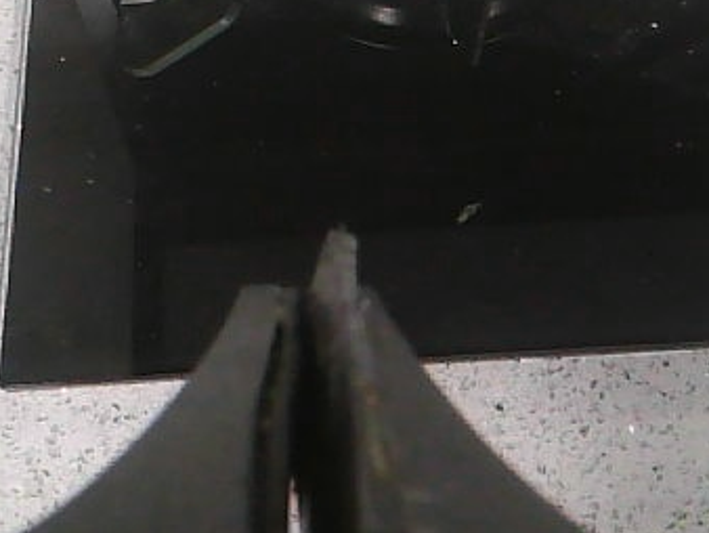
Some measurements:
Input: distance camera point (82, 307)
Reply in plain English.
Output: Around 320 millimetres.
Input: Next, the distance between point (556, 338) and point (632, 257). Reply in plain English.
Output: About 37 millimetres, straight-line.
Input: Is point (651, 403) more in the foreground than point (286, 389)?
Output: No.
